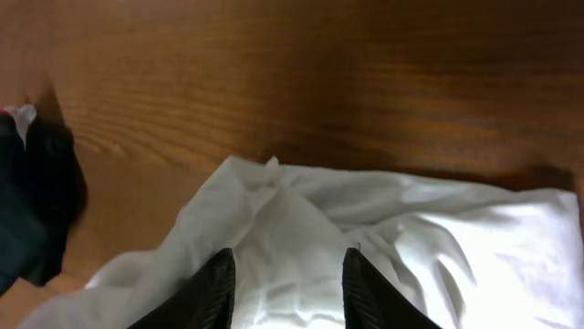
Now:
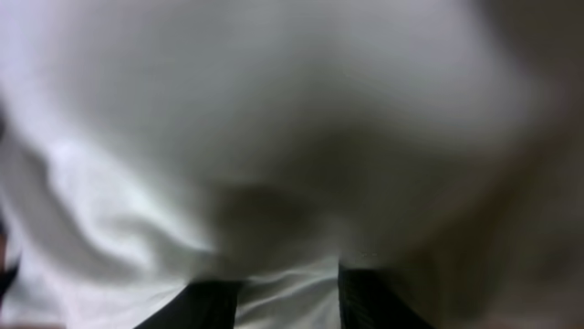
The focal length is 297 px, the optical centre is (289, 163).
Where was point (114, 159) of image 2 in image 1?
out of view
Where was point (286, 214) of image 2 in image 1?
out of view
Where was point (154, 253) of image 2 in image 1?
out of view
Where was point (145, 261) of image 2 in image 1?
out of view
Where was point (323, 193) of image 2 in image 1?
out of view
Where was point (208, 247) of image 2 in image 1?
out of view
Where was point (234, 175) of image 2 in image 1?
out of view
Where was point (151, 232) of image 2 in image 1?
out of view
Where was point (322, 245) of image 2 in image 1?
out of view
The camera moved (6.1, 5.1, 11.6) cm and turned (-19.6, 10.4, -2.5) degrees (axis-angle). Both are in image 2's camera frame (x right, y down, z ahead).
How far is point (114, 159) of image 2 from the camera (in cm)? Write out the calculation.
Match in image 1: out of view, so can't triangulate
Depth by eye: about 9.1 cm
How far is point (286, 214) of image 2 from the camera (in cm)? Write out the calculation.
Match in image 1: out of view, so can't triangulate
Depth by eye: about 9.0 cm
